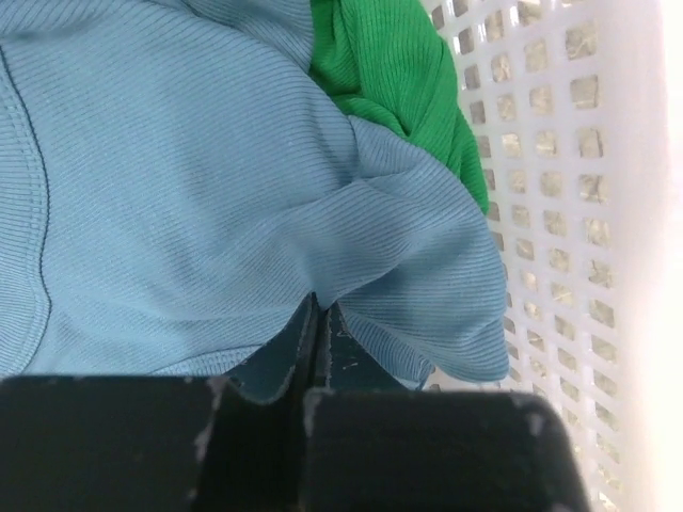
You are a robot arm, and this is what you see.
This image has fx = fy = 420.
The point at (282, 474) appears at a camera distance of 62 mm.
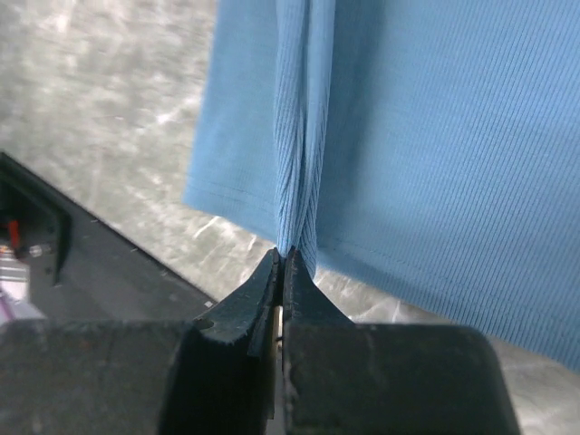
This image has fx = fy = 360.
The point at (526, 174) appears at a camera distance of 132 mm.
